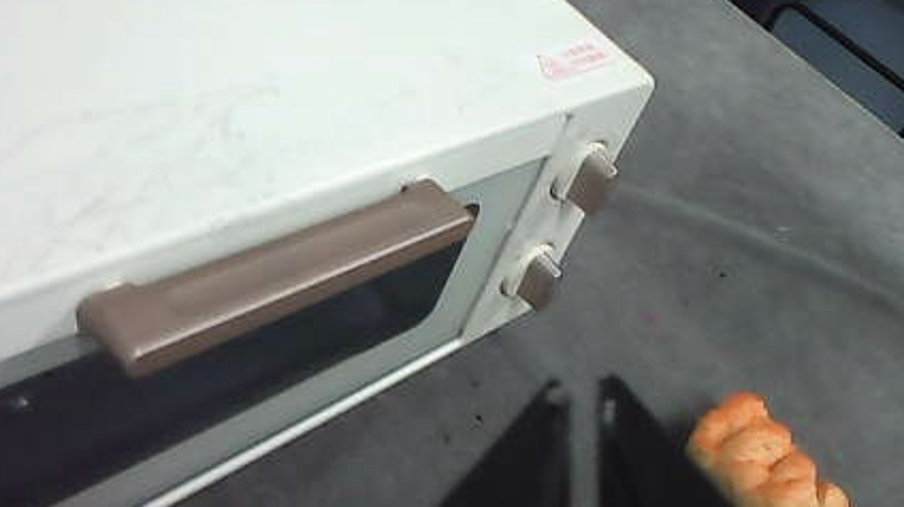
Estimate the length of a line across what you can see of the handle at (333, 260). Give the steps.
Real span ≈ 13.4 cm
Edges: (97, 342), (470, 213)
Span in pixels = sqrt((470 - 97)^2 + (342 - 213)^2) = 395 px
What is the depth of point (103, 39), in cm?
34.1
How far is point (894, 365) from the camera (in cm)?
72.5
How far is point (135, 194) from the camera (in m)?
0.30
